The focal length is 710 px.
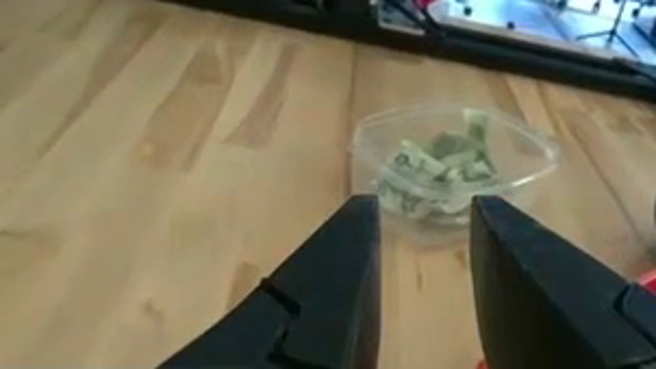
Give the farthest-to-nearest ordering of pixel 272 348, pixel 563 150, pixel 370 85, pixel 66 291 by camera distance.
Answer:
pixel 370 85, pixel 563 150, pixel 66 291, pixel 272 348

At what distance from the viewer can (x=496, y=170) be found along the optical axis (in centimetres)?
49.1

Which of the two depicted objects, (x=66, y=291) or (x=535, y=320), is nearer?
(x=535, y=320)

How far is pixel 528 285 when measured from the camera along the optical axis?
0.083 m

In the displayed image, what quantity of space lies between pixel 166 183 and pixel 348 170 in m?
0.128

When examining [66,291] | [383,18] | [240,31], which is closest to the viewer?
[66,291]

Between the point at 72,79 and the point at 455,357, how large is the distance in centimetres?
35.4

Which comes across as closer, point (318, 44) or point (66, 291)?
point (66, 291)

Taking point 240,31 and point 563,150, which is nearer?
point 563,150

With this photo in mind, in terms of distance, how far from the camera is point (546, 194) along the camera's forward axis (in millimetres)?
523

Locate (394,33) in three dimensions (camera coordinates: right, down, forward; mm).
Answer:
(72, -162, 746)

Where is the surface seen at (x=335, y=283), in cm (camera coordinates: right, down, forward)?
(0.1, 1.0, 7.8)

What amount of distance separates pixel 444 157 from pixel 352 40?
317mm

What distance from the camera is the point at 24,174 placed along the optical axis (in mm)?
419

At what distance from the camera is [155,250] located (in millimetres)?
383

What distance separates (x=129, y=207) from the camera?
41.1 cm

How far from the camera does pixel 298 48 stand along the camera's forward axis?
27.41 inches

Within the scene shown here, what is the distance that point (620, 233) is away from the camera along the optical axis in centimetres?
49.3

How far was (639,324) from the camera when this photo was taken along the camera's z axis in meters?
0.069

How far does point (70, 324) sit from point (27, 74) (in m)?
0.267

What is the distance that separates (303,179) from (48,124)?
16.9 centimetres

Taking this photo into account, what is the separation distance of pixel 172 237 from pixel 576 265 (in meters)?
0.332

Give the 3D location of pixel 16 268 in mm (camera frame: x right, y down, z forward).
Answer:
(-147, 39, 351)
